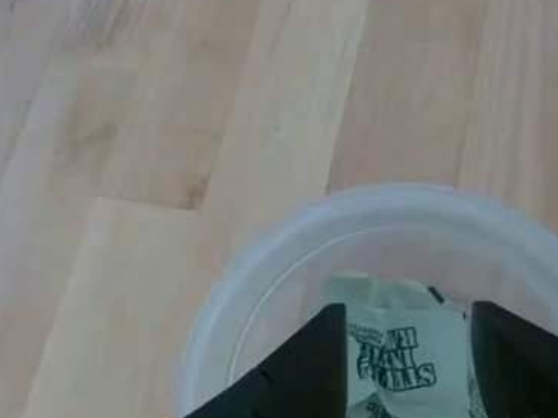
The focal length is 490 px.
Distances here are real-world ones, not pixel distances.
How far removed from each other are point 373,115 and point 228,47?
69 millimetres

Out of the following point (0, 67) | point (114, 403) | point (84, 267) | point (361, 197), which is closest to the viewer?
point (361, 197)

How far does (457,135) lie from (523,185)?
29mm

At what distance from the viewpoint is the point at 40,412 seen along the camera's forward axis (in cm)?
18.0

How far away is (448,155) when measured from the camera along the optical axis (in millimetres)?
164

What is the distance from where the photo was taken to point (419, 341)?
0.435 feet

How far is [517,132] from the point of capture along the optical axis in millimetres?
158

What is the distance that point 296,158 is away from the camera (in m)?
0.181

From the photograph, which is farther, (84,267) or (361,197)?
(84,267)

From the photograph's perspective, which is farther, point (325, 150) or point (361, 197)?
point (325, 150)

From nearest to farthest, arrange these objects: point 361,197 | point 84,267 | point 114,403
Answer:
point 361,197
point 114,403
point 84,267

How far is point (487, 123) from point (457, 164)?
0.061ft

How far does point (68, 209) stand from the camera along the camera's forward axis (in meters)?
0.203

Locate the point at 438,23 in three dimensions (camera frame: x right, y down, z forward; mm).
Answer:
(60, -70, 181)

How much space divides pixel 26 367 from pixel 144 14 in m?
0.148

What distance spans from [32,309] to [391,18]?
0.566ft

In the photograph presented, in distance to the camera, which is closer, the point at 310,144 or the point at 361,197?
the point at 361,197

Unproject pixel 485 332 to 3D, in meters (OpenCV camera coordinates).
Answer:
(0.039, 0.024, 0.088)

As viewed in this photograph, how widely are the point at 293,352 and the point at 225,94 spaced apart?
0.457 ft

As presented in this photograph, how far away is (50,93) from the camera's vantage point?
0.225m

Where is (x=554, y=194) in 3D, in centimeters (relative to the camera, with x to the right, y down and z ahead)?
(9.0, -0.5, 14.8)

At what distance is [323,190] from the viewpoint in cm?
17.4

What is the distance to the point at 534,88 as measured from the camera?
0.161m
